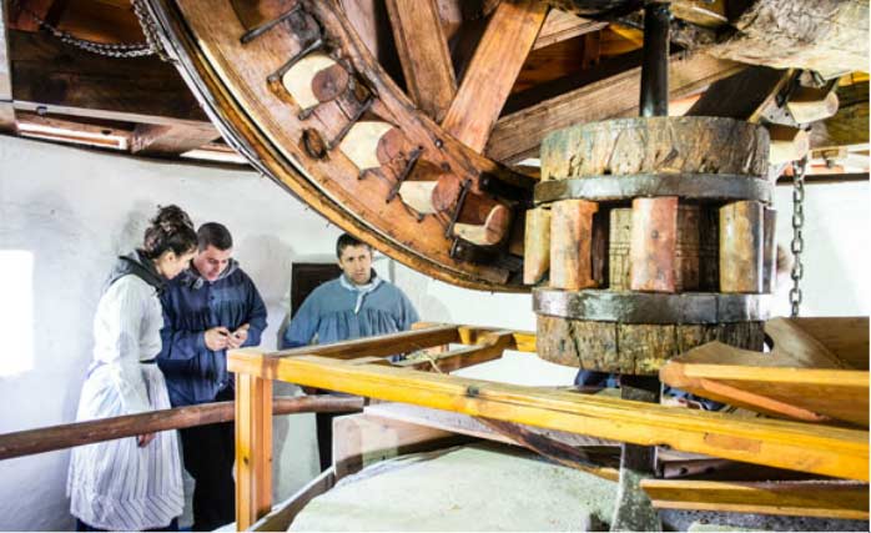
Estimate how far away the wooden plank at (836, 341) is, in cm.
105.0
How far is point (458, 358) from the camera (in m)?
1.845
